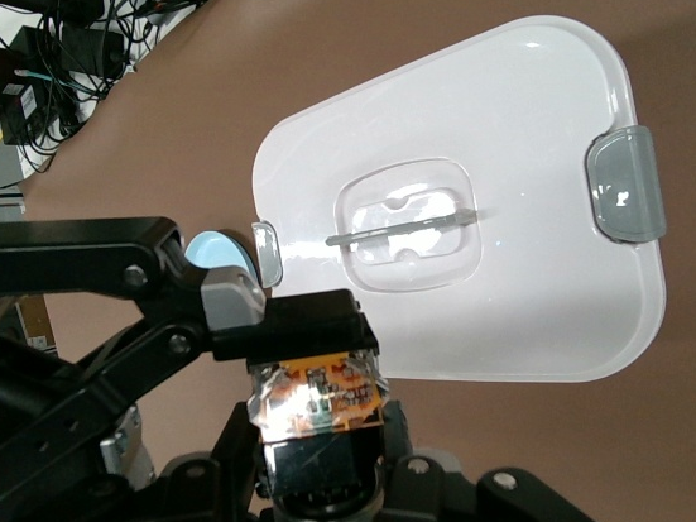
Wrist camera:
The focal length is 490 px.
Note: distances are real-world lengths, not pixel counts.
The distance from the spot at (x=572, y=147) to the spot at (x=287, y=235) is 25.5 cm.
The camera sees the spot at (x=68, y=480) at a depth of 14.6 cm.
Of the two, the spot at (x=437, y=96) and the spot at (x=572, y=147), the farther is the spot at (x=437, y=96).
Out of the spot at (x=620, y=115) and the spot at (x=287, y=235), closest to the camera is the spot at (x=620, y=115).
Straight-line distance, the spot at (x=68, y=480) to the spot at (x=437, y=96): 30.9 cm.
